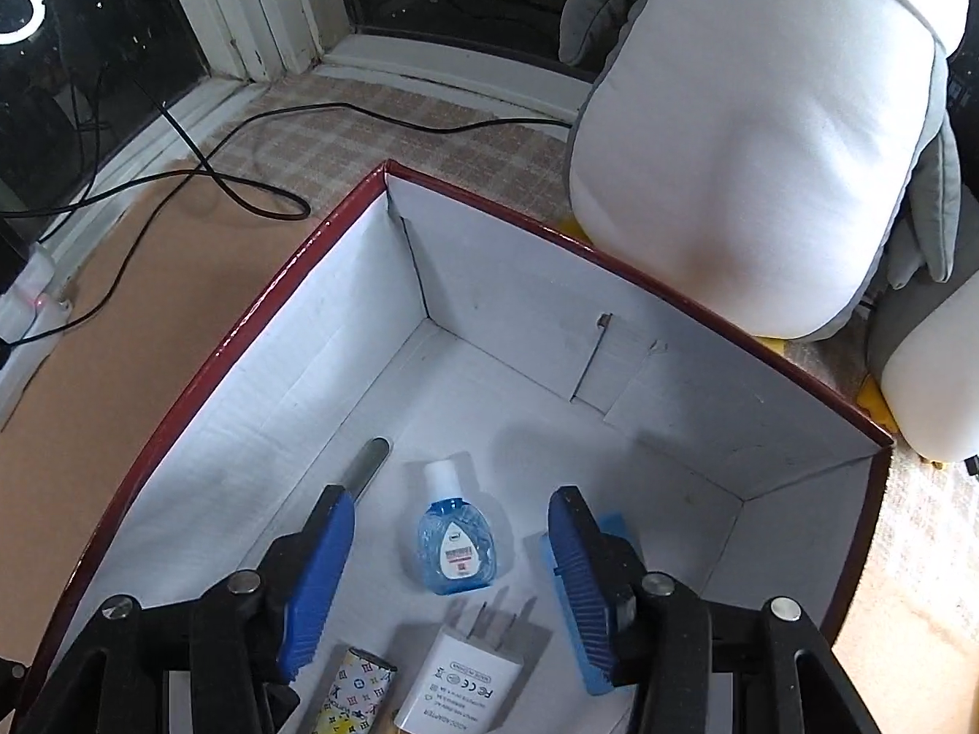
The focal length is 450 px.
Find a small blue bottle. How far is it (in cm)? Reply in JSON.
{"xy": [457, 553], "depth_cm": 16.7}
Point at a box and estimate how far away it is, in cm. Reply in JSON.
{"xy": [437, 322], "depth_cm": 22.4}
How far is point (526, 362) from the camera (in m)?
0.201
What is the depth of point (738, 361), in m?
0.108
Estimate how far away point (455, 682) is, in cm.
14.1
